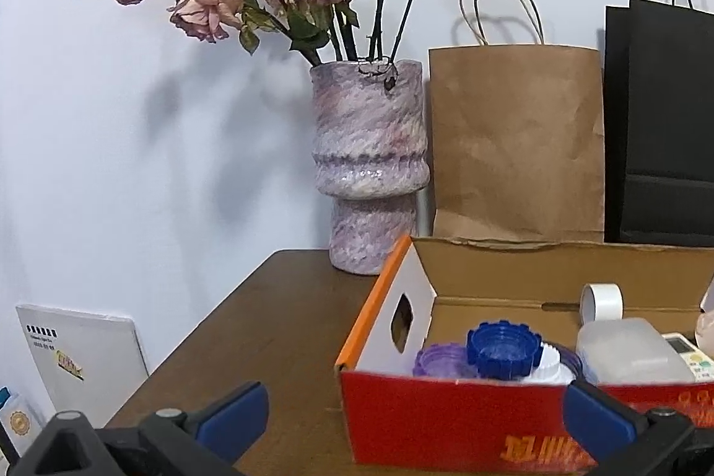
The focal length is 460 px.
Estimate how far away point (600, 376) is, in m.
0.284
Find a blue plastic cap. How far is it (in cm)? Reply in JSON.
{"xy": [503, 350], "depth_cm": 31.3}
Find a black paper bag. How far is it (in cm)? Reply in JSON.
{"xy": [703, 93], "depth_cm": 41.8}
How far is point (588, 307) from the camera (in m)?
0.394
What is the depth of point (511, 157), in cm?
51.3
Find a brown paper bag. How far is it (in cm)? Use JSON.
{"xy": [517, 113], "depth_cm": 50.0}
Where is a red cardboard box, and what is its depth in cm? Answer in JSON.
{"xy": [435, 289], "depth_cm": 45.7}
